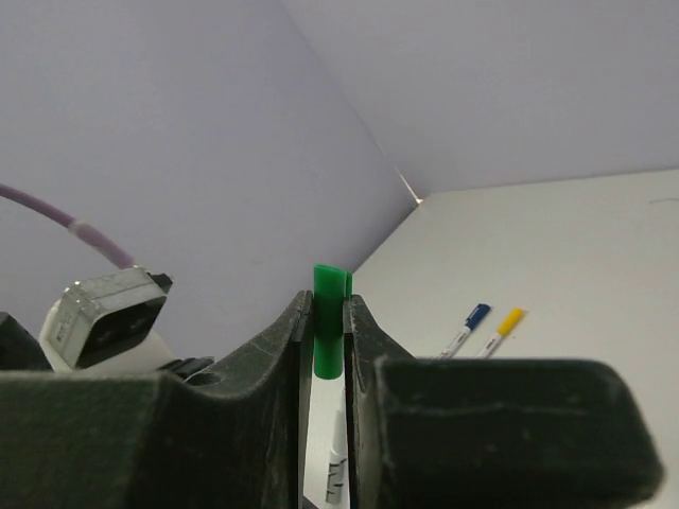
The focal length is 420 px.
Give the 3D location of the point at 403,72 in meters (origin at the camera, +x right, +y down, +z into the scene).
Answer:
(0.101, -0.323, 0.750)

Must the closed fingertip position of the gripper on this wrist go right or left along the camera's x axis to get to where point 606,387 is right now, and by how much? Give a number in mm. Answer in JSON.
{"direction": "right", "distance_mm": 23}

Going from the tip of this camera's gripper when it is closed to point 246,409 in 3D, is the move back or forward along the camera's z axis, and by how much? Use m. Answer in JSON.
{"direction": "back", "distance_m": 0.100}

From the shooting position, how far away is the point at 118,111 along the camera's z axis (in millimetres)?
693

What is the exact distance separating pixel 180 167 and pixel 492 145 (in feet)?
1.826

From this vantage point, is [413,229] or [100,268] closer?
[100,268]

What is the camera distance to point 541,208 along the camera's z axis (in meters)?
0.652

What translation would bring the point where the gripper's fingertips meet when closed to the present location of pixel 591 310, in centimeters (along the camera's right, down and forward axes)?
(26.7, 4.7, 29.9)

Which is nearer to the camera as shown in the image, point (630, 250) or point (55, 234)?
point (630, 250)

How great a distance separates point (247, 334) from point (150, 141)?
1.309 feet

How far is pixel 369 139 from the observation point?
3.086 feet

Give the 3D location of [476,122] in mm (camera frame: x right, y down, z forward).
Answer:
(223, -223, 718)

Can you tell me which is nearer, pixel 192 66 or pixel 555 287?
pixel 555 287

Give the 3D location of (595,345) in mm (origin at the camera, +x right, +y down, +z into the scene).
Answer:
(248, 94, 414)

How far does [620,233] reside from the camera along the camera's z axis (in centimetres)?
51.1

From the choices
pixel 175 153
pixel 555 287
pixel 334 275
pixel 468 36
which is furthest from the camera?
pixel 175 153

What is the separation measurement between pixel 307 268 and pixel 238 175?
0.236m

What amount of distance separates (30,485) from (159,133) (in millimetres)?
796

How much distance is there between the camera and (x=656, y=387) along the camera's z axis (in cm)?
35.0

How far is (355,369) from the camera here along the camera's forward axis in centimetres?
8.4

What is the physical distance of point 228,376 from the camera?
74mm

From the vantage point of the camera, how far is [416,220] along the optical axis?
900mm

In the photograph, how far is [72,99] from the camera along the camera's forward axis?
0.661 metres

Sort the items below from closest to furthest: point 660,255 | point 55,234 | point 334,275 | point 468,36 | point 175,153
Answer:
point 334,275 → point 660,255 → point 468,36 → point 55,234 → point 175,153

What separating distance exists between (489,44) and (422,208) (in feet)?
1.273

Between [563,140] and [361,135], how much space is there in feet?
1.420

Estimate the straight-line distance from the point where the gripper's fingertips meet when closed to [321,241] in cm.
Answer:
74.9
